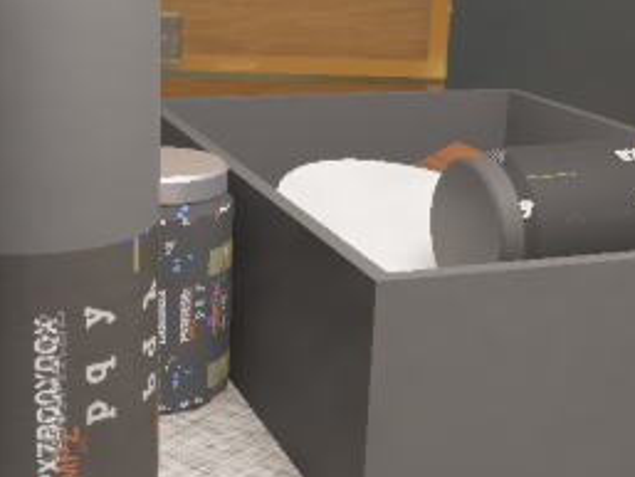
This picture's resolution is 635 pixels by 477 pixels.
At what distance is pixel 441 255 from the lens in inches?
25.33

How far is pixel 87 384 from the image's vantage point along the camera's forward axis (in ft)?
1.202

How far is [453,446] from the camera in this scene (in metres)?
0.482

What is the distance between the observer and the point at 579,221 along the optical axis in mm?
592

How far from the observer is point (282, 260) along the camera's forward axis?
0.544 meters

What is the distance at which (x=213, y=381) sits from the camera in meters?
0.600

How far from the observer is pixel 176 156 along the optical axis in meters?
0.599

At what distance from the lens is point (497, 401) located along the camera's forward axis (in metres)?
0.484

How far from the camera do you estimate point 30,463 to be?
14.42 inches
